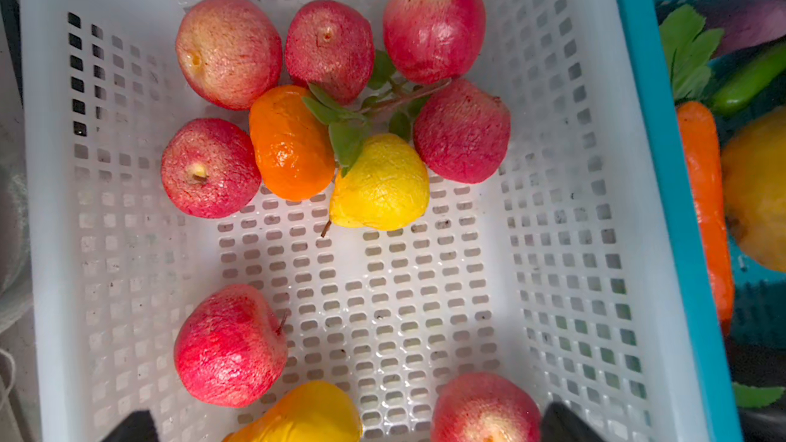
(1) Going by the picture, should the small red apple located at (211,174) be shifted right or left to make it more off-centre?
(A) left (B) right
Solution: (A)
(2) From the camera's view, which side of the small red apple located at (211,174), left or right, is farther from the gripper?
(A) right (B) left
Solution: (B)
